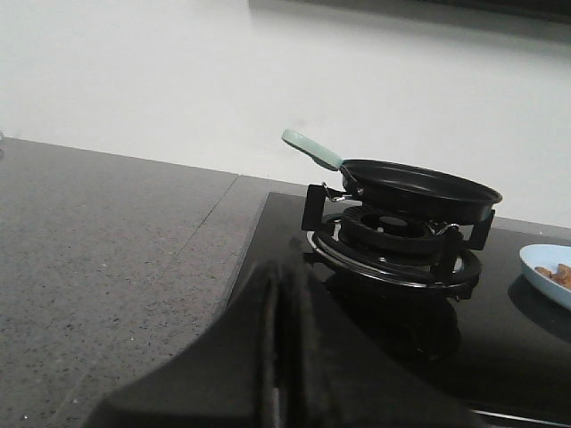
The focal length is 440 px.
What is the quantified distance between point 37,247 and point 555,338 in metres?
0.432

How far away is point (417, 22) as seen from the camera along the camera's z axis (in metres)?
0.667

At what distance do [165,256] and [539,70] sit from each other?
24.49 inches

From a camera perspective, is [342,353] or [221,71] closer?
[342,353]

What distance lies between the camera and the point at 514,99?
691 mm

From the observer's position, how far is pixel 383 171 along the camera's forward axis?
0.532m

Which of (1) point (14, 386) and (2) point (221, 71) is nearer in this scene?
(1) point (14, 386)

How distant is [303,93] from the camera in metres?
0.706

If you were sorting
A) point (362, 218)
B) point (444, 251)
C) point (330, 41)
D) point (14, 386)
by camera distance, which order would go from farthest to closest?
point (330, 41), point (362, 218), point (444, 251), point (14, 386)

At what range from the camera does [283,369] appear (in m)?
0.092

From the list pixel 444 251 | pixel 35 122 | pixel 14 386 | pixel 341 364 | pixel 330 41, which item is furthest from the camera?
pixel 35 122

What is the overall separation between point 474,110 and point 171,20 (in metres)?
0.496

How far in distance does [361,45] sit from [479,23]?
0.176 meters

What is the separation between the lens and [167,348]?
272 mm

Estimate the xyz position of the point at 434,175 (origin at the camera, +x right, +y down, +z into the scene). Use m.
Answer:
(0.176, -0.023, 0.524)

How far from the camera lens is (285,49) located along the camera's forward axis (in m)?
0.688

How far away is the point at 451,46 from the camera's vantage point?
674 mm

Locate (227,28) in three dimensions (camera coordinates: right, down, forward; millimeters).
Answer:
(-92, -258, 683)

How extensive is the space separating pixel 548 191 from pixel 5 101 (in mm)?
913

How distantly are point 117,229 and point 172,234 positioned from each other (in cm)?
5.5

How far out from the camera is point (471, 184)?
1.591ft

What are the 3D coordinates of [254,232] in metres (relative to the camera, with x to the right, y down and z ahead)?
(-0.035, 0.042, 0.482)

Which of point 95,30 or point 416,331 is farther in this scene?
point 95,30
